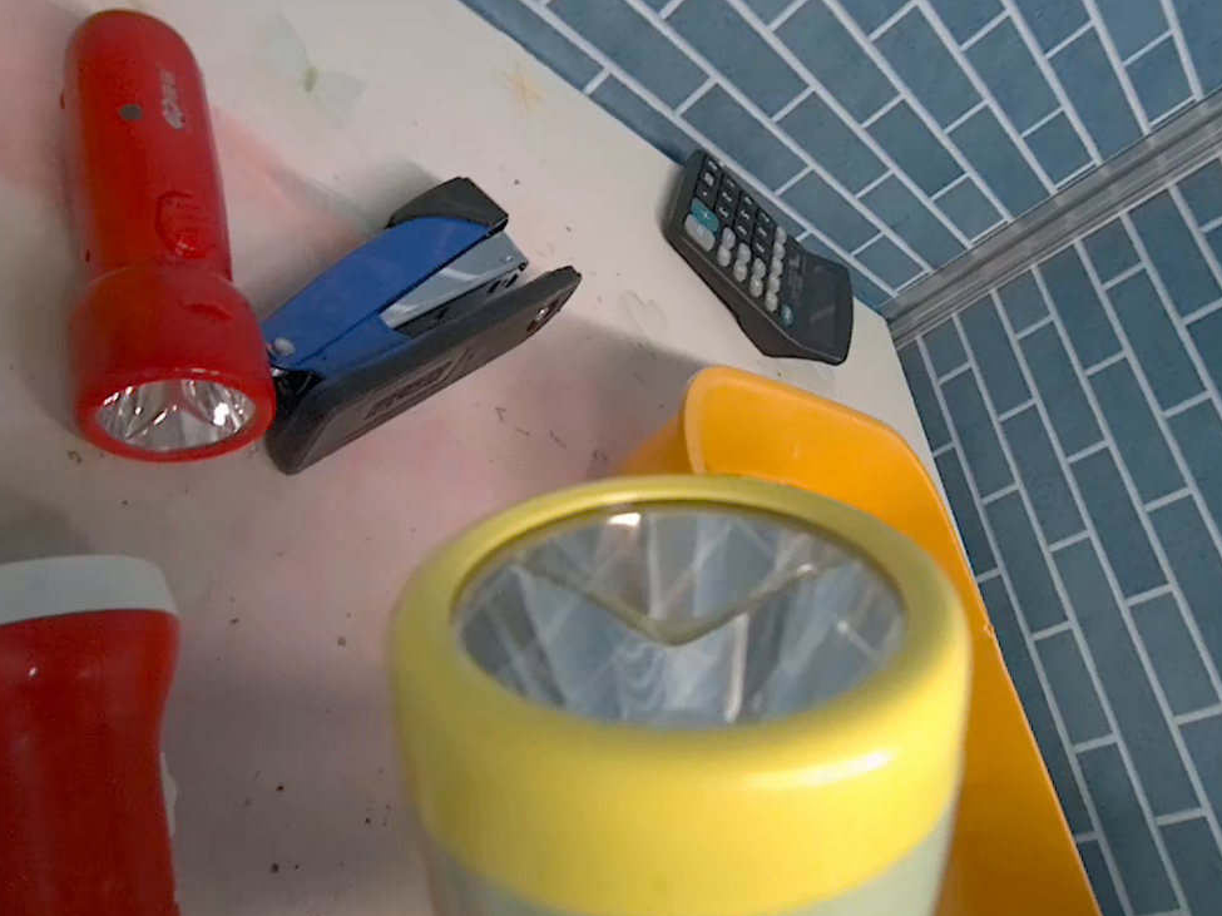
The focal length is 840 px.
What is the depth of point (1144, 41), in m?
0.618
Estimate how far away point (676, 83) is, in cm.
56.6
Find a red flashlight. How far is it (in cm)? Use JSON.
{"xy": [168, 338], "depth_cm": 20.6}
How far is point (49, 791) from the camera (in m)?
0.158
